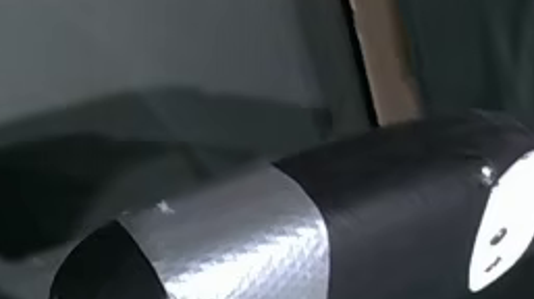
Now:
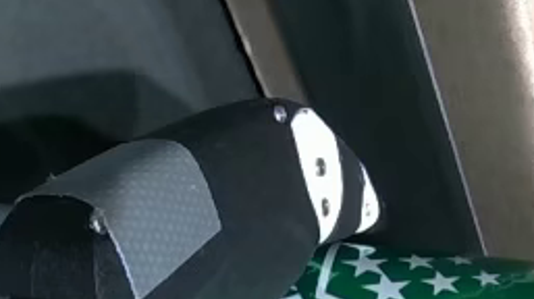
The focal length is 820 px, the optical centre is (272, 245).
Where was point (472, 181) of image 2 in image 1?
out of view
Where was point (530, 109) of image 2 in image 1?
out of view
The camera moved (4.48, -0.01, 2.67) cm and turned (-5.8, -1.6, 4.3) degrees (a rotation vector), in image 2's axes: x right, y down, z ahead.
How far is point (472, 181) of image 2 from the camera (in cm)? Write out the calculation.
Same point in image 1: out of view, so can't triangulate
Depth ≈ 17.3 cm
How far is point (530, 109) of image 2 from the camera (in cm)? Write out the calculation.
Same point in image 1: out of view, so can't triangulate
Depth ≈ 14.8 cm
